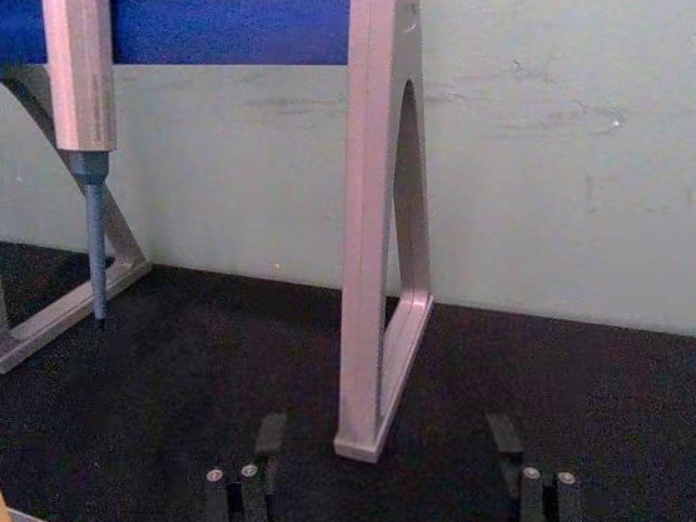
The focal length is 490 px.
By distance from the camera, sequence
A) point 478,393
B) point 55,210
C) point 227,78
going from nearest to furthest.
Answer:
point 478,393, point 227,78, point 55,210

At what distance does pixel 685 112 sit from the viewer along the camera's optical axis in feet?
0.99

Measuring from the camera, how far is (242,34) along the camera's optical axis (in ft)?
0.80

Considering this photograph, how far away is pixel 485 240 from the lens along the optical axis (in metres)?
0.38

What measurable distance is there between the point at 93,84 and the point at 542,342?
32.7 centimetres

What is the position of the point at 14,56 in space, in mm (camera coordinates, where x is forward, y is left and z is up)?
(296, 195, 120)

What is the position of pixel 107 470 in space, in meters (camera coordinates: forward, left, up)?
(0.278, 0.136, -0.118)

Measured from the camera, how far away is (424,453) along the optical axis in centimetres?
27.6

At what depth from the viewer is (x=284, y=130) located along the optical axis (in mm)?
399

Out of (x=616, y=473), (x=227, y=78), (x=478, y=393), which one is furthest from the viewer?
(x=227, y=78)

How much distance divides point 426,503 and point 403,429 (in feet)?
0.16

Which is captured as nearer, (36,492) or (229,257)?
(36,492)

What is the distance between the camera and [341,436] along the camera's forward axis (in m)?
0.28

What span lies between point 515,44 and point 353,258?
0.617 feet

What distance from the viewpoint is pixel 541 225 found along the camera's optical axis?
0.36 metres

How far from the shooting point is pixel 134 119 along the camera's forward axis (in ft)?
1.45

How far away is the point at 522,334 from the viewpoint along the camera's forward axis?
36.5cm

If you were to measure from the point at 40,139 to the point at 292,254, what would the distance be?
10.68 inches

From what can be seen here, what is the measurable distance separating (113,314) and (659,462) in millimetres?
410

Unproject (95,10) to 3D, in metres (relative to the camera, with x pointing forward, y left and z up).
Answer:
(0.250, 0.125, 0.124)

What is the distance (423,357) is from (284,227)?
174 millimetres

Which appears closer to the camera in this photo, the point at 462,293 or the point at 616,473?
the point at 616,473

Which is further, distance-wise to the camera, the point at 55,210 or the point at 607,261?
the point at 55,210
